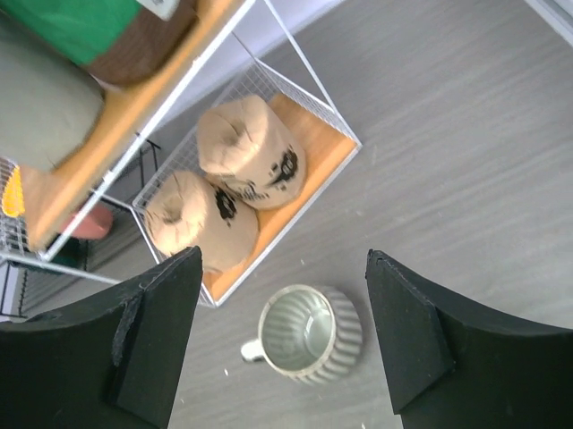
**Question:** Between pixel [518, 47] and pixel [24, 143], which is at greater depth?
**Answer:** pixel [518, 47]

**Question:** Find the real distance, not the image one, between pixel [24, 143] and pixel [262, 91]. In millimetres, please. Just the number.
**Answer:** 383

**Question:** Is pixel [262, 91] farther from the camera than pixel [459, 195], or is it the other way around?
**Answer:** pixel [262, 91]

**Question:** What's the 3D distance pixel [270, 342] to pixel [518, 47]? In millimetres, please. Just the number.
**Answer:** 432

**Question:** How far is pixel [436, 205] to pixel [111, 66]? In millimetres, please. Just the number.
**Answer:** 339

